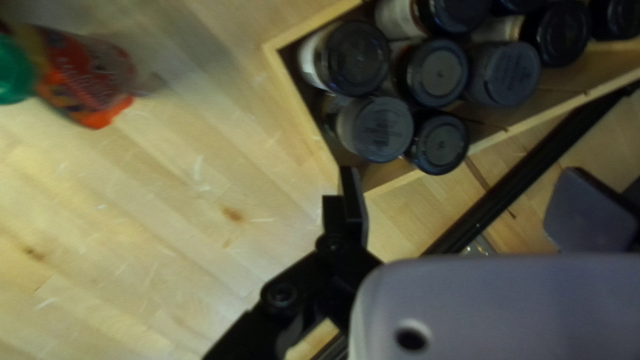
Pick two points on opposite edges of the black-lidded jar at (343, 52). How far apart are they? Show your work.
Actual size ≈ 4.2 cm
Edge pixels: (343, 22), (343, 94)
Size in pixels = 94 - 22 = 72 px
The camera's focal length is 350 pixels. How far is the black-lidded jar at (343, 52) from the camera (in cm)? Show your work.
Depth = focal length * actual size / size in pixels = 350 * 4.2 / 72 = 20.4 cm
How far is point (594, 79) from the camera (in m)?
0.277
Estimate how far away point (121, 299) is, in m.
0.340
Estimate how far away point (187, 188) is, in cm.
32.4
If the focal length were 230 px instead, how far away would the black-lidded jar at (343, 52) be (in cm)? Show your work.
Depth = focal length * actual size / size in pixels = 230 * 4.2 / 72 = 13.4 cm
